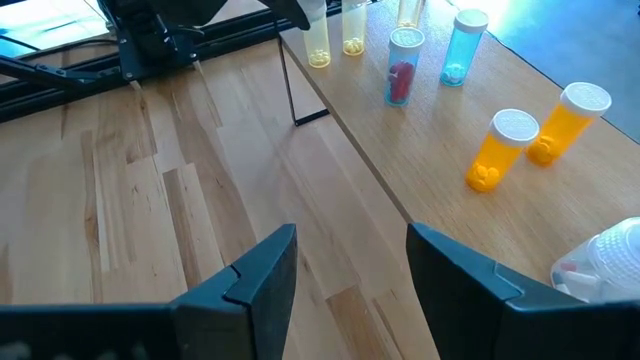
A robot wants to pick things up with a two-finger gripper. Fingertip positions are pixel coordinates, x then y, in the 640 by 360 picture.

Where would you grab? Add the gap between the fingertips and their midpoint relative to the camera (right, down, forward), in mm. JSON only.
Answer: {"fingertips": [[374, 66], [431, 72]], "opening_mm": 47, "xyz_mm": [63, -93, 268]}

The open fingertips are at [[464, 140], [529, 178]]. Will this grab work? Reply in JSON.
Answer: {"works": true}

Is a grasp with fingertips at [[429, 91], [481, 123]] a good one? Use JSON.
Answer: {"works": false, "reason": "misses"}

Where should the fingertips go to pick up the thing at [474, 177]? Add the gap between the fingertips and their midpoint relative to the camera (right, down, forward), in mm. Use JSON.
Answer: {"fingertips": [[464, 139], [533, 172]], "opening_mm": 47, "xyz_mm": [116, -18, 218]}

